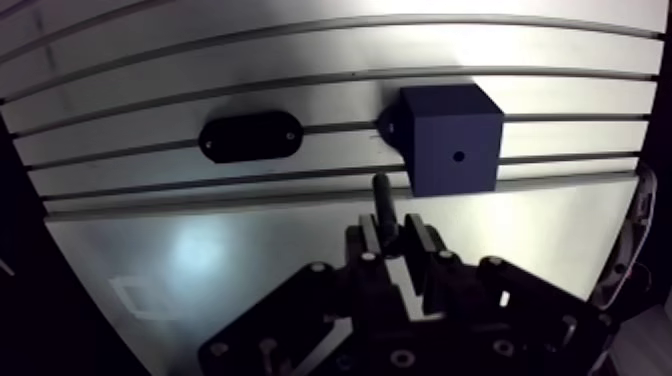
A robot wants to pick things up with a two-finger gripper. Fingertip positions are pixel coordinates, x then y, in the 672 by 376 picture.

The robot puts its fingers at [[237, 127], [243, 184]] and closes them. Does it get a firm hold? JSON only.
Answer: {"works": false, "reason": "finger_hits_object"}

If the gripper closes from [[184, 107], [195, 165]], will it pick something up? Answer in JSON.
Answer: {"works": false, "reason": "misses"}

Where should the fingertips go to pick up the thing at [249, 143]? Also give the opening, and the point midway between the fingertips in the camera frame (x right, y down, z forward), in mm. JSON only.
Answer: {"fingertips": [[246, 98], [246, 169]], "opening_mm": 78, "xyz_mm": [-73, -55, 365]}

